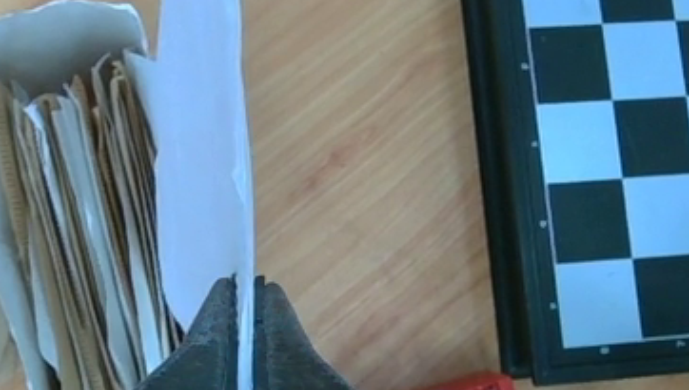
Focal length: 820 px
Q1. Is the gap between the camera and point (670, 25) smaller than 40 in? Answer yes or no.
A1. Yes

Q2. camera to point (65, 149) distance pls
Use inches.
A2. 10.1 in

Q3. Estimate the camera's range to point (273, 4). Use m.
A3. 0.400 m

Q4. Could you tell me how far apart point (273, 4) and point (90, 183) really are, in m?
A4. 0.174 m

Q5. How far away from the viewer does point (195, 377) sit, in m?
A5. 0.096 m

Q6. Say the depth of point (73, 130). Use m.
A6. 0.257 m

